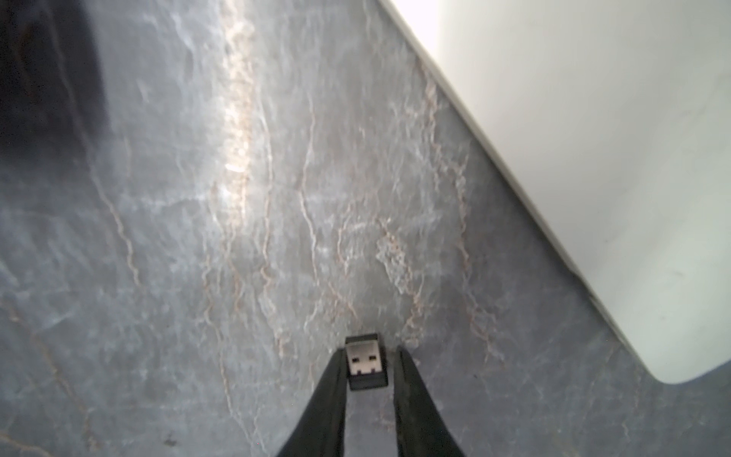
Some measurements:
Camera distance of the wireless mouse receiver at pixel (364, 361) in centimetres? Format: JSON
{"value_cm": 9.0}
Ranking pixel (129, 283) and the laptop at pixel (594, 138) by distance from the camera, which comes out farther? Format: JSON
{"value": "pixel (129, 283)"}
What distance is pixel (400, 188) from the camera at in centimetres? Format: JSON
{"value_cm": 7.4}
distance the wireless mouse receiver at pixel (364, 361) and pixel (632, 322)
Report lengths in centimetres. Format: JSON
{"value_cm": 8.3}
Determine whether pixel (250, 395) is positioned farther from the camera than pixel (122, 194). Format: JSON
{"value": true}
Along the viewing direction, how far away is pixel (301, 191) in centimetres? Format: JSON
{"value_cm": 7.4}
